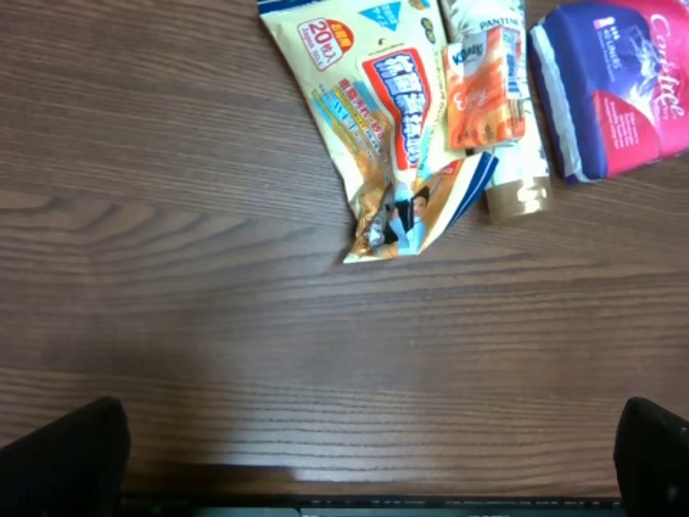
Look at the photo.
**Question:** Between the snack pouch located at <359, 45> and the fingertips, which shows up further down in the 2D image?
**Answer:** the fingertips

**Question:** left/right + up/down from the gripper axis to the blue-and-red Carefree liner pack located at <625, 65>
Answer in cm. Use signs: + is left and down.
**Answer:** (-19, -5)

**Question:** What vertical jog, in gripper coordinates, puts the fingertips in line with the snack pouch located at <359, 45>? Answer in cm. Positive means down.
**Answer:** -6

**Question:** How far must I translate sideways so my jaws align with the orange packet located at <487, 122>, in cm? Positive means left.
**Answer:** -9

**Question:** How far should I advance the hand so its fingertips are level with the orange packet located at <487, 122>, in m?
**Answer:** 0.26

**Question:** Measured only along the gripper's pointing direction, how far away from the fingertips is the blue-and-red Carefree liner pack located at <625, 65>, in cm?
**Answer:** 30

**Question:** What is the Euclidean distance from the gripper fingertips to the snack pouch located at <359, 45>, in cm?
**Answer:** 29

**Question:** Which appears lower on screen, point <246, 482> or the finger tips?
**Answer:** point <246, 482>

